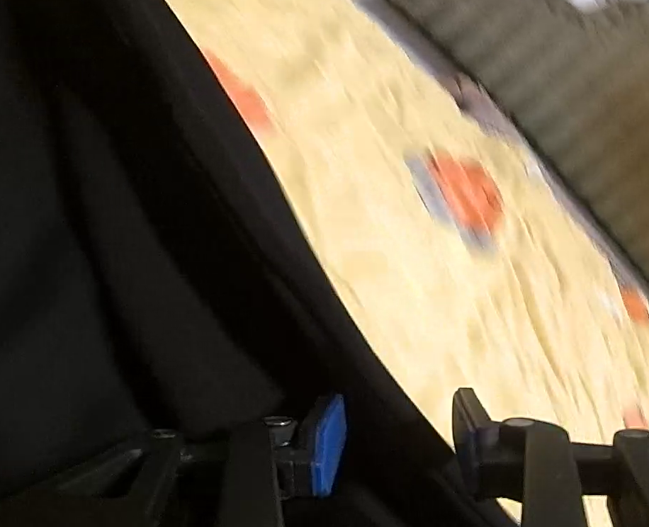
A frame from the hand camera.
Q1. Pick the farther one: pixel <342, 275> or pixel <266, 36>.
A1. pixel <266, 36>

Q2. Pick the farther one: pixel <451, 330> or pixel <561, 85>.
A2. pixel <561, 85>

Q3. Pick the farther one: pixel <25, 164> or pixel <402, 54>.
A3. pixel <402, 54>

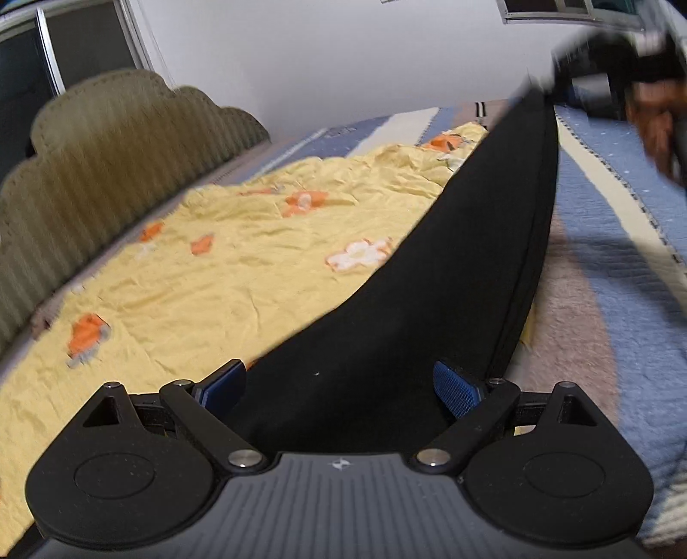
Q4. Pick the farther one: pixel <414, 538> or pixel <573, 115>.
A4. pixel <573, 115>

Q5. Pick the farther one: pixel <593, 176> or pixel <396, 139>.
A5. pixel <396, 139>

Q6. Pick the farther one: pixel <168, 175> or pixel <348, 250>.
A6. pixel <168, 175>

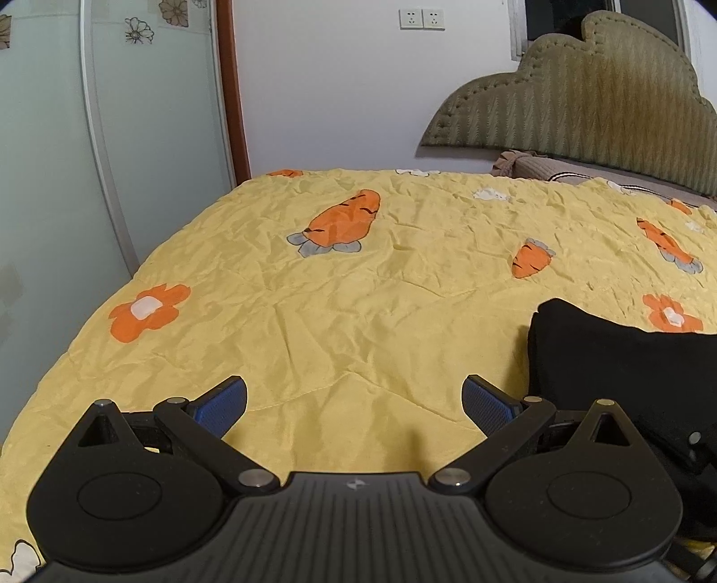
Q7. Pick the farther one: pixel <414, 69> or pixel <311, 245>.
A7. pixel <414, 69>

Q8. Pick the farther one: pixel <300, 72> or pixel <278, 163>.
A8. pixel <278, 163>

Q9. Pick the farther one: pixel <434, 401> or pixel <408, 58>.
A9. pixel <408, 58>

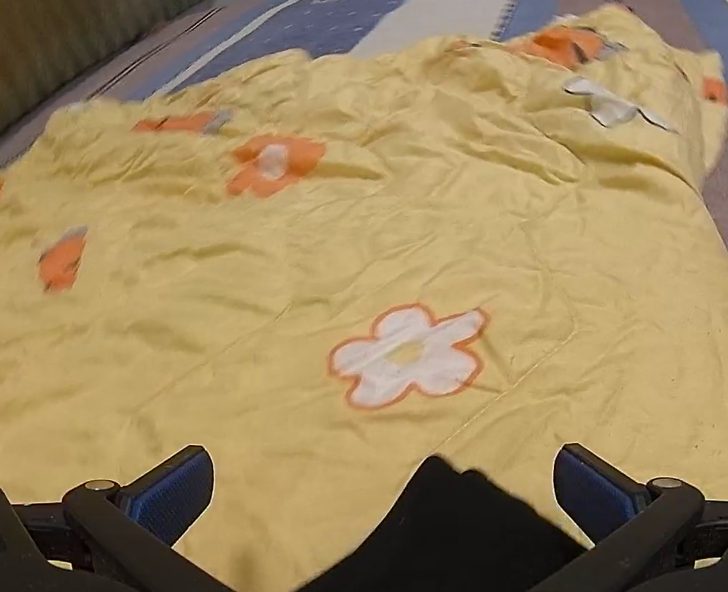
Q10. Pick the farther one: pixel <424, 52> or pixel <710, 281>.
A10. pixel <424, 52>

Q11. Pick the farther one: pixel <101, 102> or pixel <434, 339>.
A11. pixel <101, 102>

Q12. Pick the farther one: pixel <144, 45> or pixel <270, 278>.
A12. pixel <144, 45>

